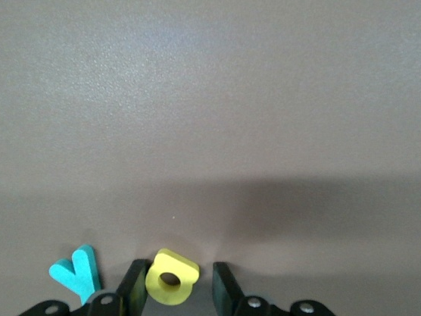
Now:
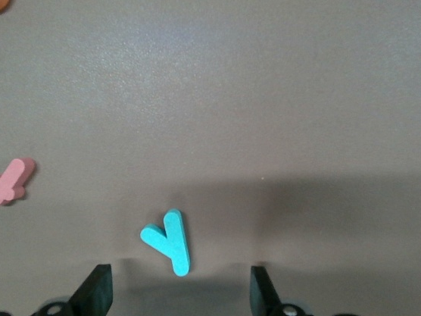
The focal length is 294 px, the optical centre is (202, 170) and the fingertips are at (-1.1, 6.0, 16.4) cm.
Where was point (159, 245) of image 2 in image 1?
[68, 282]
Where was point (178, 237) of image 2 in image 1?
[86, 273]
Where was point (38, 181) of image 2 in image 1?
out of view
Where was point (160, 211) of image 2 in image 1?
[73, 246]
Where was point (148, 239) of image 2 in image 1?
[57, 276]
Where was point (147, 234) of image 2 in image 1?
[56, 271]
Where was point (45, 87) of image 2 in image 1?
out of view
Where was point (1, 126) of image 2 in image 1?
out of view
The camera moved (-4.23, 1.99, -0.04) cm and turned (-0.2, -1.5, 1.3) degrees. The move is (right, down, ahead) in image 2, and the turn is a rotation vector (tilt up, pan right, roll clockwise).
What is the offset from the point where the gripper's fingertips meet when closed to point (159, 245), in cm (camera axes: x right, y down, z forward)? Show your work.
Same point in image 1: (68, 282)
Lens distortion: small
Corrected for the turn = (68, 282) rotated by (0.2, 1.5, -1.3) degrees = (80, 282)
Disparity in x = 80 - 159 = -79 px
Pixels from centre = 80 - 202 = -122 px
Depth = (focal length * move right - pixels from centre * move ahead) / disparity = (294 * (-4.23) - (-122) * (-0.04)) / (-79) = (-1243.62 - 4.88) / (-79) = -1248.5 / (-79) = 15.8 cm
Right of the camera = (x - centre x) * depth / focal length = (159 - 202) * 15.8 / 294 = -2.3 cm
Down from the camera = (y - centre y) * depth / focal length = (245 - 170) * 15.8 / 294 = 4.0 cm
From the fingertips = (right, down, depth) - fingertips = (-2.3, 4.0, 15.8) - (-1.1, 6.0, 16.4) = (-1.2, -2.0, -0.6) cm
Would the fingertips close on that exact spot? no
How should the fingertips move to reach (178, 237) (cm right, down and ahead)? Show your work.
Same point in image 1: (86, 273)
Lens distortion: small
Corrected for the turn = (86, 273) rotated by (0.2, 1.5, -1.3) degrees = (97, 273)
Disparity in x = 97 - 178 = -81 px
Pixels from centre = 97 - 202 = -105 px
Depth = (focal length * move right - pixels from centre * move ahead) / disparity = (294 * (-4.23) - (-105) * (-0.04)) / (-81) = (-1243.62 - 4.2) / (-81) = -1247.82 / (-81) = 15.4 cm
Right of the camera = (x - centre x) * depth / focal length = (178 - 202) * 15.4 / 294 = -1.3 cm
Down from the camera = (y - centre y) * depth / focal length = (237 - 170) * 15.4 / 294 = 3.5 cm
From the fingertips = (right, down, depth) - fingertips = (-1.3, 3.5, 15.4) - (-1.1, 6.0, 16.4) = (-0.2, -2.5, -1.0) cm
Would the fingertips close on that exact spot? no
